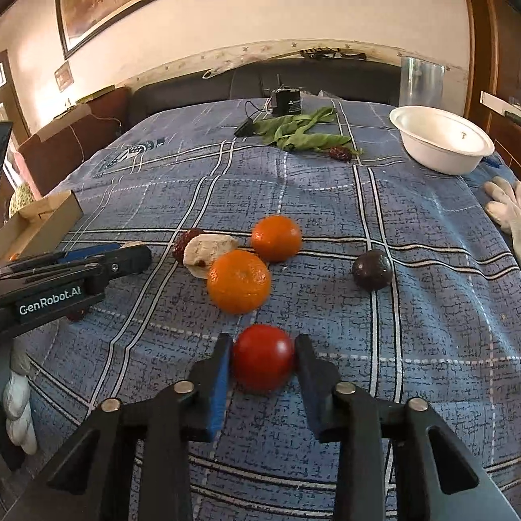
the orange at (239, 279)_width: 1.3 inches
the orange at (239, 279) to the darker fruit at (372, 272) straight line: 3.0 inches
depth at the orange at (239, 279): 5.0 inches
